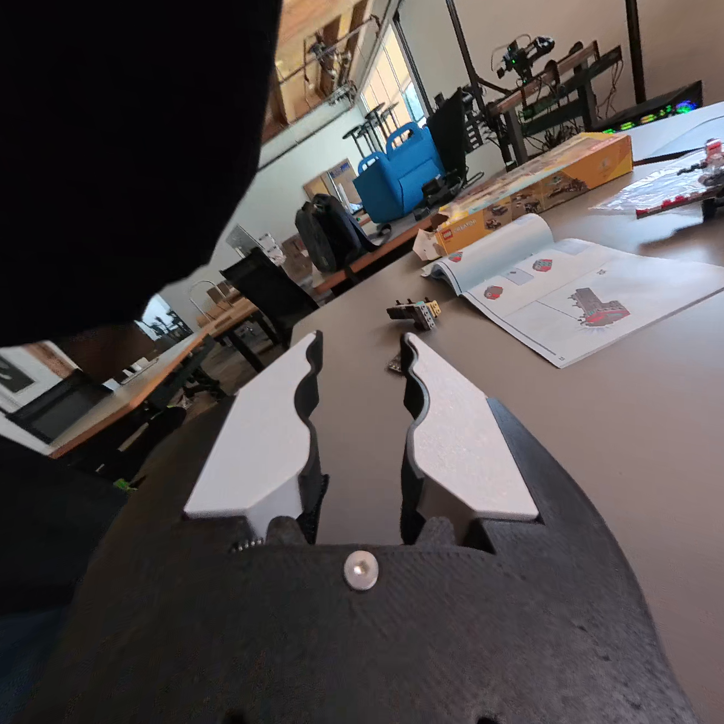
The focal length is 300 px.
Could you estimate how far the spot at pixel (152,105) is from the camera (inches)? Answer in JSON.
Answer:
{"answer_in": 3.6}
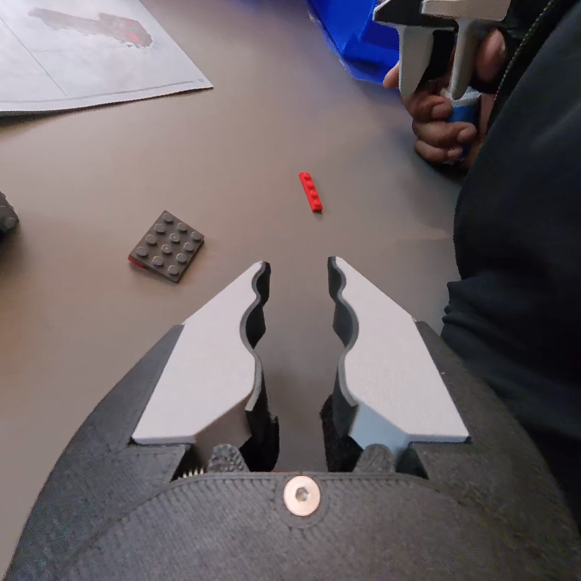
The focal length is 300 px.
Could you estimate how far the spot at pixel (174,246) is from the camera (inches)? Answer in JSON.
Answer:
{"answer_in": 6.2}
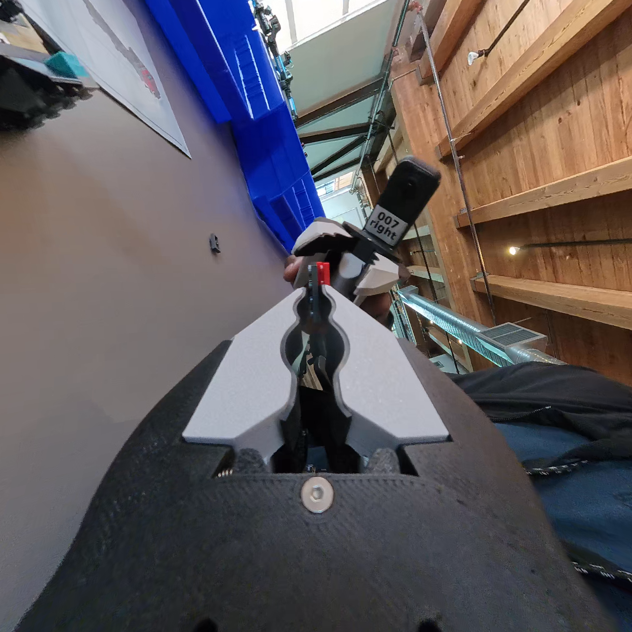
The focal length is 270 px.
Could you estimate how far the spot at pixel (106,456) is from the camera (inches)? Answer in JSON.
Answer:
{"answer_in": 3.6}
